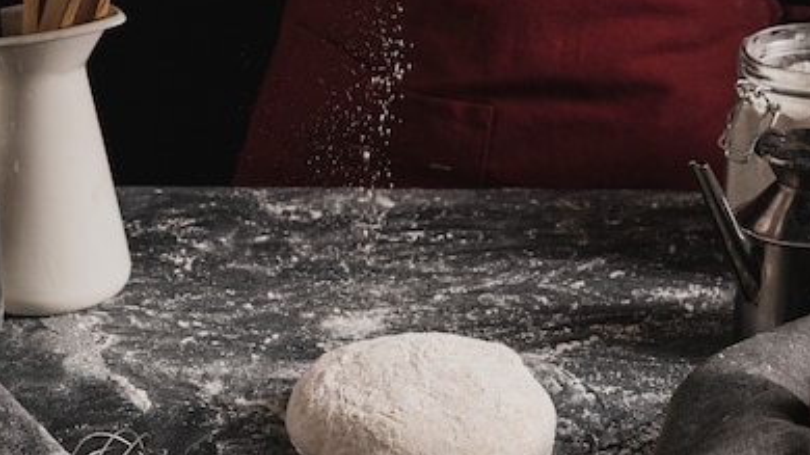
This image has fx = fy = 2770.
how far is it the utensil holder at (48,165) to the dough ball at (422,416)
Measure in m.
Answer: 0.31 metres
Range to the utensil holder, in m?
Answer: 1.69 metres
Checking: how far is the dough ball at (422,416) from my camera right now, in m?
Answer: 1.54 metres
